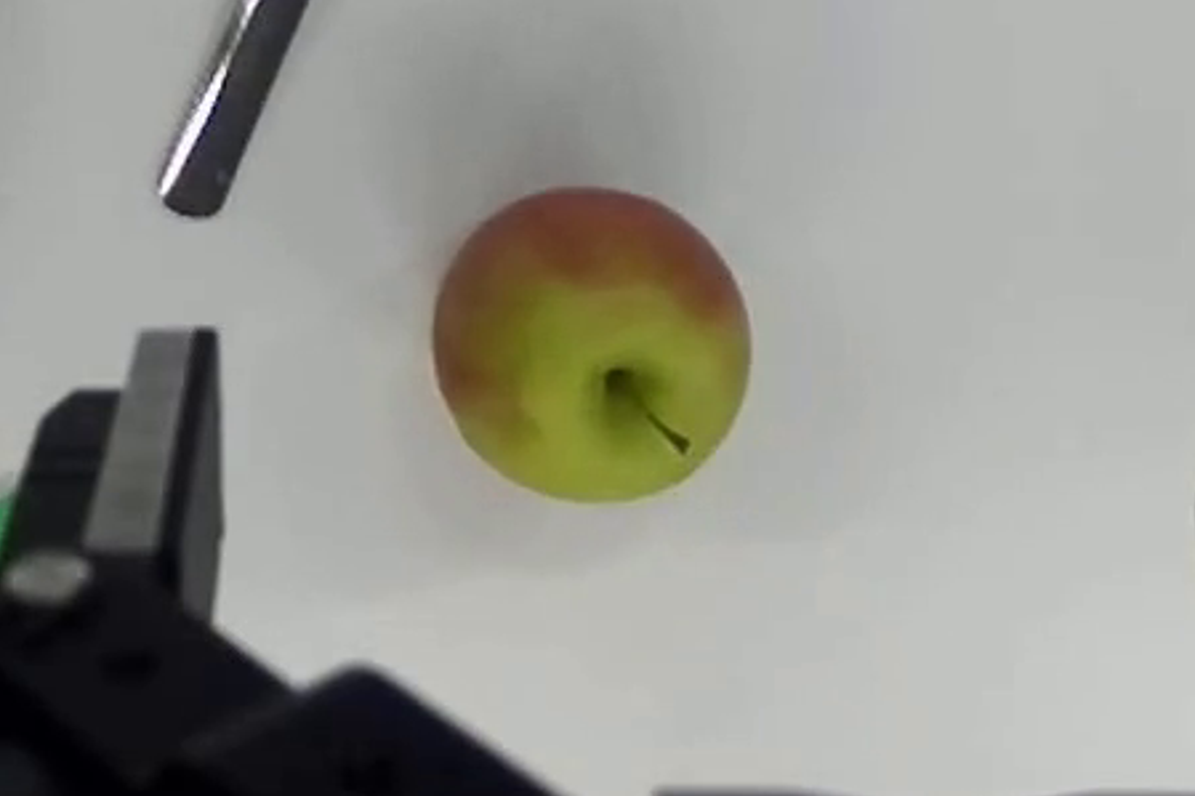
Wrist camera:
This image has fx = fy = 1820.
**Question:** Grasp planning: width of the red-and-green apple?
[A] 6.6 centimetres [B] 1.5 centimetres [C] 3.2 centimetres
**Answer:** [A]

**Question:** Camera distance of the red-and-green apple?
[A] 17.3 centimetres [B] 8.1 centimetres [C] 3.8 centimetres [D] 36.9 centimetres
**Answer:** [D]

